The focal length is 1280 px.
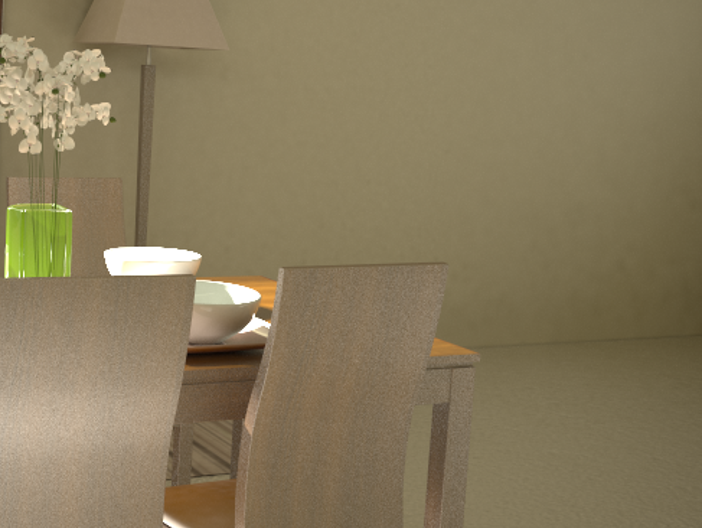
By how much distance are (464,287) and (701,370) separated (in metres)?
1.24

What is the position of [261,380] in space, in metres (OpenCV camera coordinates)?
(-0.16, 0.20, 2.24)

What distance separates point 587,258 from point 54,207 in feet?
15.6

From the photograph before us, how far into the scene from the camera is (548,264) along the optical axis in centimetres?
692

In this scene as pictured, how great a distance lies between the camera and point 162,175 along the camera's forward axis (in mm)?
5685

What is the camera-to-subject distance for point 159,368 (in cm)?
204

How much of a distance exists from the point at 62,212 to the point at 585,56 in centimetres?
470

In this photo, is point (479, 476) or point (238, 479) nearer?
point (238, 479)

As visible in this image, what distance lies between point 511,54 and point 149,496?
190 inches

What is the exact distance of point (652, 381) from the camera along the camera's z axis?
627 cm

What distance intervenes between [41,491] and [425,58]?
15.0 ft

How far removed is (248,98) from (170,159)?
0.47 metres

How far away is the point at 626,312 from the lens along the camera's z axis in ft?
23.8

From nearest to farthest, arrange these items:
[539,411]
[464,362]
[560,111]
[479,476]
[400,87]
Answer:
[464,362] < [479,476] < [539,411] < [400,87] < [560,111]

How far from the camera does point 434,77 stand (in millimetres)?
6362

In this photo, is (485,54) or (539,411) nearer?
(539,411)

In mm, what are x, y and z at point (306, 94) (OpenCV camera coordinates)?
(-211, -797, 6006)

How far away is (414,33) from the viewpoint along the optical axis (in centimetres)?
626

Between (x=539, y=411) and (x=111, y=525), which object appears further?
(x=539, y=411)

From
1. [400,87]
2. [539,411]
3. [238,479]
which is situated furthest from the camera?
[400,87]

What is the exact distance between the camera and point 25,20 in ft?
17.2

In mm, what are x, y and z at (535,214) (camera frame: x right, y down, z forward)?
(960, -262, 6823)

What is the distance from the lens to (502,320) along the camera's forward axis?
6819 mm
